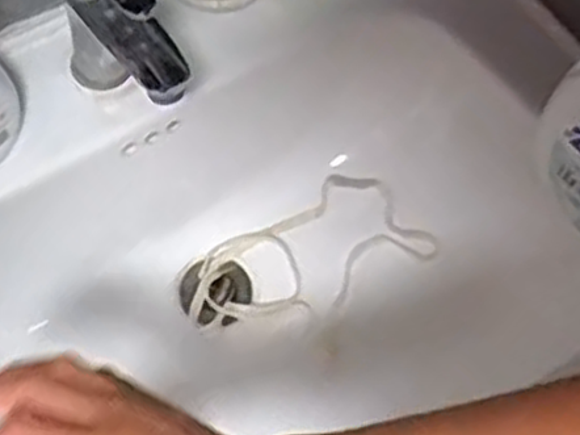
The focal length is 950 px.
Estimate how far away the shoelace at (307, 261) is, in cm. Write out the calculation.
Edge pixels: (189, 319), (393, 201)
Real size ≈ 19.1 cm
Size in the image = √((393 − 189)² + (319 − 201)²) = 236 px
Depth = focal length × real size ÷ size in the image = 950 × 19.1 ÷ 236 = 76.9 cm
